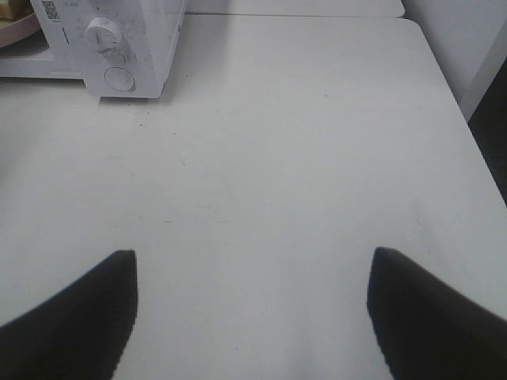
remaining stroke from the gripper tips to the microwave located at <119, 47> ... 37.9 cm
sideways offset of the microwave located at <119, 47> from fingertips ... left by 14.6 cm
